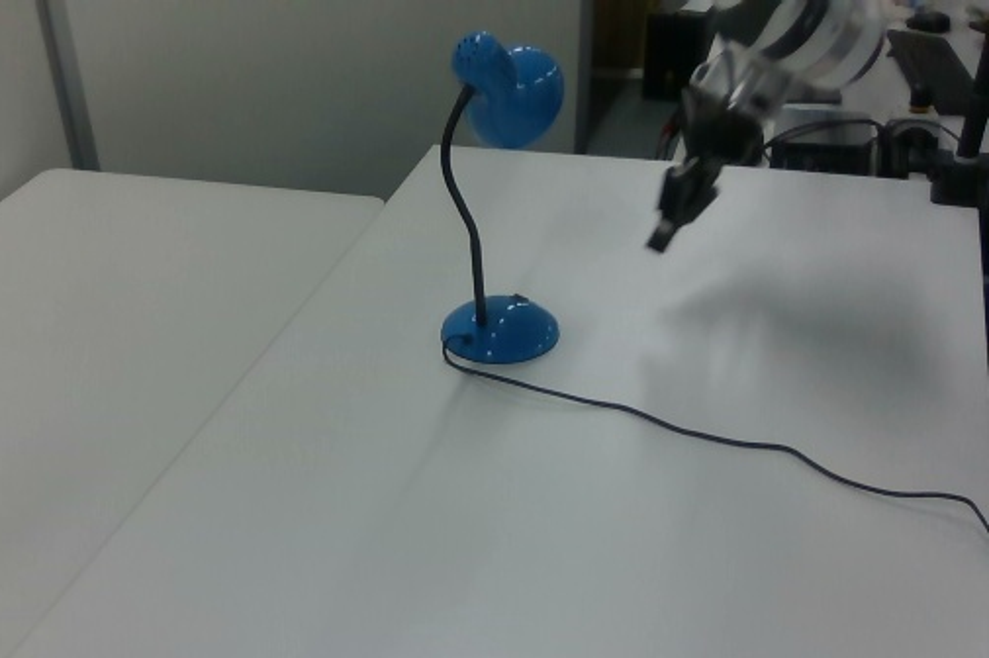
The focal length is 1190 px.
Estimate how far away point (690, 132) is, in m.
1.347
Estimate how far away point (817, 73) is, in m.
1.222
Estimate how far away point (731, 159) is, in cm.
133.3
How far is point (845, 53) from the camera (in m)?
1.196
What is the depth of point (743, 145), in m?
1.330
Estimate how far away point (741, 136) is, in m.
1.322
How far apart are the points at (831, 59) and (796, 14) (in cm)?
7.0
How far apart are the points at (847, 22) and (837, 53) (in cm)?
3.0
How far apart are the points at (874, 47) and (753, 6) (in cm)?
13.9
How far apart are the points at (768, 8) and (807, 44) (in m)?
0.064
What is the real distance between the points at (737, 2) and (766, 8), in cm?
3.3
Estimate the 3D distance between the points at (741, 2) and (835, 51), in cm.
11.1
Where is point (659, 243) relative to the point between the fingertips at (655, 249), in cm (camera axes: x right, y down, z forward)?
0.0, -0.3, -1.8
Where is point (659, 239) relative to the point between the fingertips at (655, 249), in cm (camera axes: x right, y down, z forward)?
0.0, -0.8, -1.9
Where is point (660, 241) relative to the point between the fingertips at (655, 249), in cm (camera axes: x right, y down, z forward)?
0.2, -0.5, -2.0
